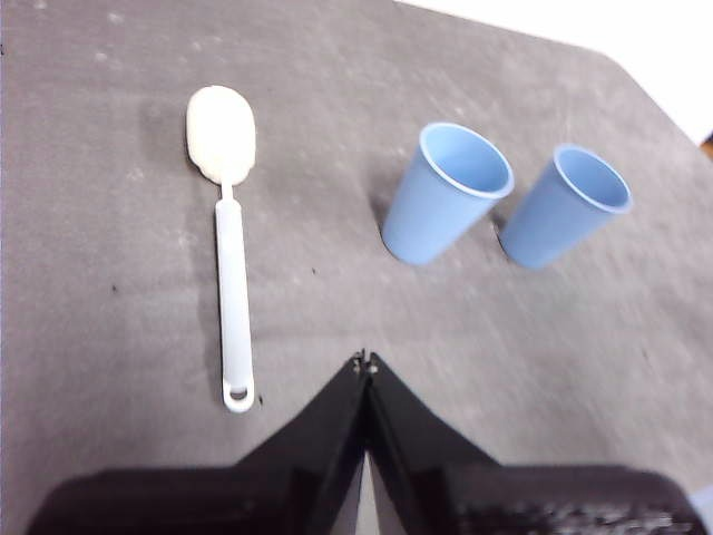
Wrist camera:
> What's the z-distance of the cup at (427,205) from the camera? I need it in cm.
40.0 cm
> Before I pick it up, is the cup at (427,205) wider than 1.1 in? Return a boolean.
true
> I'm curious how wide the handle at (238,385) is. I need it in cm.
1.8 cm
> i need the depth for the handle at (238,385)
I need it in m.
0.325 m
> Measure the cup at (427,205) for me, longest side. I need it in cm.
12.1 cm
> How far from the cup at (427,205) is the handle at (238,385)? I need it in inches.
7.7 in
